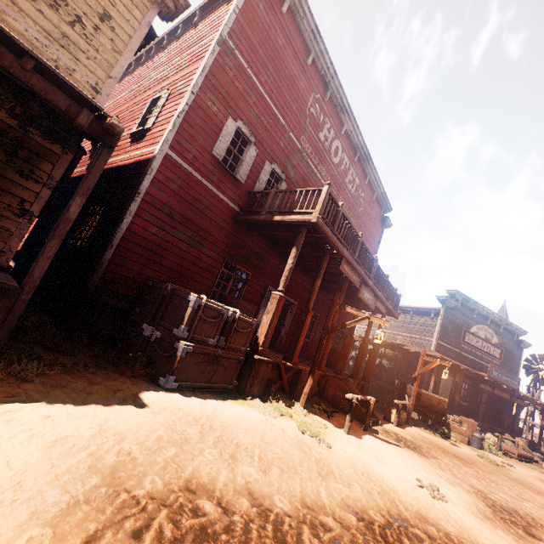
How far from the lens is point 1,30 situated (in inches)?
121

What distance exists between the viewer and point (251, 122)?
9.08 metres

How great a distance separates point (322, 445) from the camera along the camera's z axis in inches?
205

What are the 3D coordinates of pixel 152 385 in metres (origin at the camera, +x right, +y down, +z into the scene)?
(-2.17, 2.06, 4.95)

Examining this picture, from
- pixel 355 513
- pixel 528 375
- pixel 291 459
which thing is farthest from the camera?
pixel 528 375

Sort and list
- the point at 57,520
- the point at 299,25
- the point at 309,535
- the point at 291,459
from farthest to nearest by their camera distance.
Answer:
the point at 299,25 → the point at 291,459 → the point at 309,535 → the point at 57,520

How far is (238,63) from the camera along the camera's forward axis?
8.37 meters

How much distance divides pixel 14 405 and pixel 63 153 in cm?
479

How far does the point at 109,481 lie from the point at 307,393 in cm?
564

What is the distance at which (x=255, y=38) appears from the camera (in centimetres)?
872

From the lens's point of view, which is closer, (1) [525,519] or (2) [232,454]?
(2) [232,454]

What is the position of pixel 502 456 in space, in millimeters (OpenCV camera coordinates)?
(11295, 9048, 13312)

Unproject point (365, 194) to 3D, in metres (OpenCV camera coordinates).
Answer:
(5.83, -4.83, 16.88)

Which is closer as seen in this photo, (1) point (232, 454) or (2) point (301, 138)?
(1) point (232, 454)

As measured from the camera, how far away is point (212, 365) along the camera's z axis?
582 centimetres

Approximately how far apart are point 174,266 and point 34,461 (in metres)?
5.85

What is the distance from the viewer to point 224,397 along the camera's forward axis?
19.0 ft

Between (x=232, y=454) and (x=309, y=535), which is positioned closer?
(x=309, y=535)

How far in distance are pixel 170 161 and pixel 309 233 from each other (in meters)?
4.28

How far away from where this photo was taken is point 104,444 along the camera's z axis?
279 cm

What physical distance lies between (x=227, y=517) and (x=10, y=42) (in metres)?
5.79

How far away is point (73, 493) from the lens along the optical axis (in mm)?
2074

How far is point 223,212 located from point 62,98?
5.25m
